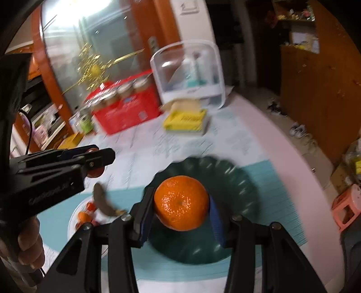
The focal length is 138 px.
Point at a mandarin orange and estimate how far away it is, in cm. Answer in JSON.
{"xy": [181, 202], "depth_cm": 9.6}
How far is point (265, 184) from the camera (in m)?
0.26
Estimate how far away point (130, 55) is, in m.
0.55
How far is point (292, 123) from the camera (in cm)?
143.0
